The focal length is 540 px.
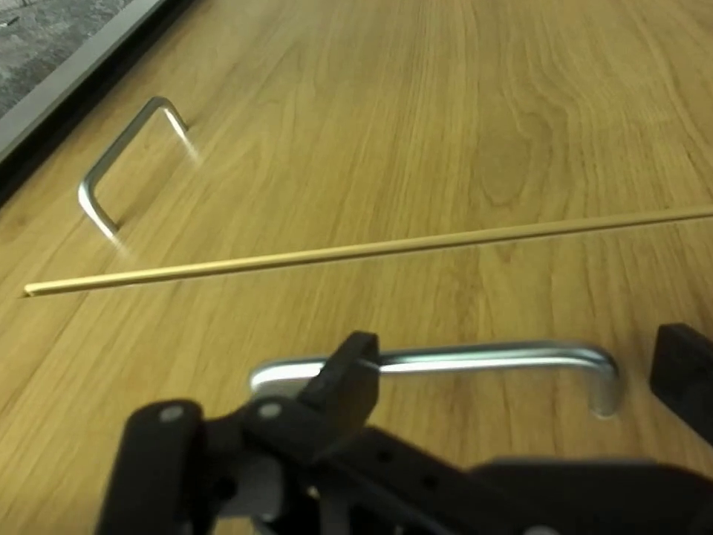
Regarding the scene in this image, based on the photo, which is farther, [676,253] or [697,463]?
[676,253]

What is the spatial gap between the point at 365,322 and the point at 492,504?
0.140m

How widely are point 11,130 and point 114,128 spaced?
0.070 metres

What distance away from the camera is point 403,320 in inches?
8.16

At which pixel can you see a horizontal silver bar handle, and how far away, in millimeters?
(478, 360), 156 millimeters

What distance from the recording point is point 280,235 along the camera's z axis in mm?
267

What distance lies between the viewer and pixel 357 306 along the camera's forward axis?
8.63 inches

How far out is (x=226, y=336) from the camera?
230mm

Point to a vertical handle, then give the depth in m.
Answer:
(122, 140), 0.319 m

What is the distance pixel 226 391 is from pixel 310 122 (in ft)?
0.618

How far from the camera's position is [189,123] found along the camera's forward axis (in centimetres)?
38.6

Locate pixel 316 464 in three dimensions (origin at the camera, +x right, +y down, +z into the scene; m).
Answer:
(-0.007, 0.036, 0.102)

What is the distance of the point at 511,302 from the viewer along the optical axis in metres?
0.197

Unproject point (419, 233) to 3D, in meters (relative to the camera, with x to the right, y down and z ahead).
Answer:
(0.028, -0.015, 0.239)

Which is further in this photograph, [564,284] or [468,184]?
[468,184]

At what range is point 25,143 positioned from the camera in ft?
1.315

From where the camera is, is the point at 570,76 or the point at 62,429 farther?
the point at 570,76

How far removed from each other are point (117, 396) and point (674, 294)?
21.2 centimetres

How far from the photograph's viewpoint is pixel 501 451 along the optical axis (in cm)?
15.9
